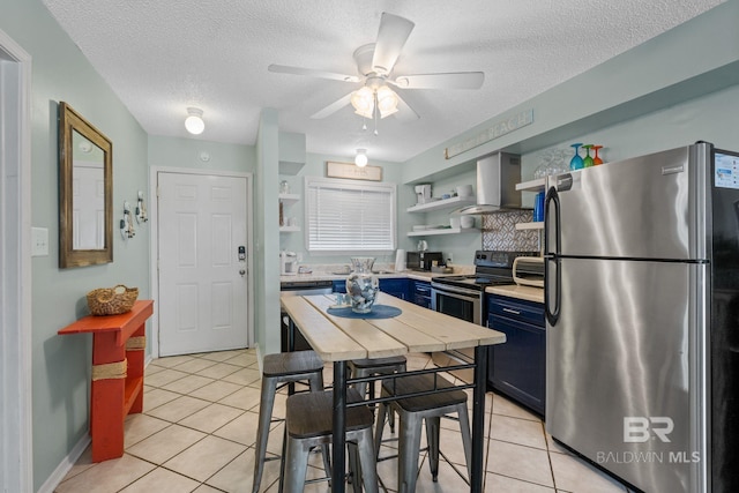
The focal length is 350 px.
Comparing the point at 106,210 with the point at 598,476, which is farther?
the point at 106,210

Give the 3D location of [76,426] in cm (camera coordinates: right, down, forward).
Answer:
(-175, 108, 210)

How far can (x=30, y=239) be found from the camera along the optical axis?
5.31 feet

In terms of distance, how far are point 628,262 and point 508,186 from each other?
5.76 ft

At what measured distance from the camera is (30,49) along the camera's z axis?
1667mm

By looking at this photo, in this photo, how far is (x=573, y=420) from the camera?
2.05 meters

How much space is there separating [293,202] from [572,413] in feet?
10.9

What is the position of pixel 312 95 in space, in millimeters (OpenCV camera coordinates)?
(-463, -1226, 2844)

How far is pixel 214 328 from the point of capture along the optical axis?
13.6ft

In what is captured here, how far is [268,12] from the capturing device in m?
1.83

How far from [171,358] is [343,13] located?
3.83 m

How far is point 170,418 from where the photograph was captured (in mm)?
2545

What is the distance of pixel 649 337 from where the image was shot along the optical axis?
65.7 inches

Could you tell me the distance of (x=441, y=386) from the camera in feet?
5.53

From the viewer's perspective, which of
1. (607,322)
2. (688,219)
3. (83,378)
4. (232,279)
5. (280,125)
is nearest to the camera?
(688,219)

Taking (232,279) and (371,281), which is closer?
(371,281)

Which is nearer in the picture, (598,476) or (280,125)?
(598,476)

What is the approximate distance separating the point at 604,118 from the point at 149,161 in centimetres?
435

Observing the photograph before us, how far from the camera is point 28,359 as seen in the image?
1.59 meters

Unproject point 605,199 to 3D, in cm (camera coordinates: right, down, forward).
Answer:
(125, -25, 185)

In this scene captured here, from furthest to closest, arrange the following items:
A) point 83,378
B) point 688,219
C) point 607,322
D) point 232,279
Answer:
point 232,279, point 83,378, point 607,322, point 688,219

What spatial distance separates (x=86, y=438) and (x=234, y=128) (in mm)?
2883

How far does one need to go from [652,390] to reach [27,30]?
339 centimetres
